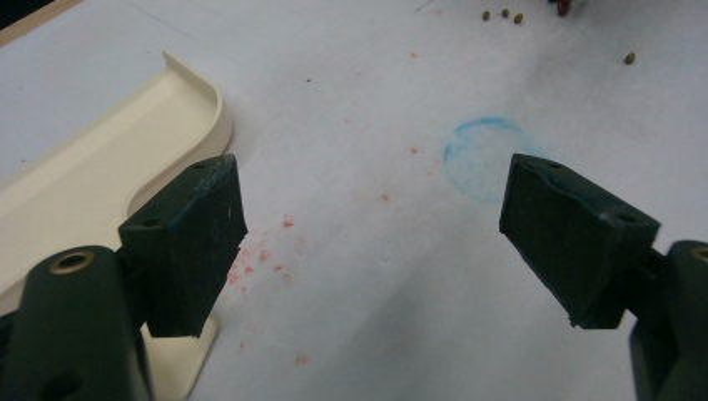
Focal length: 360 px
between the surface at (456, 355) and the surface at (114, 172) which is further from camera
Tell me briefly.
The surface at (114, 172), I'd say.

Straight-line distance, the surface at (391, 57) to the surface at (591, 81)? Tell me briefly.
Estimated: 106 mm.

Relative to the camera, is the surface at (202, 341) farther off than the surface at (391, 57)? (Y/N)
N

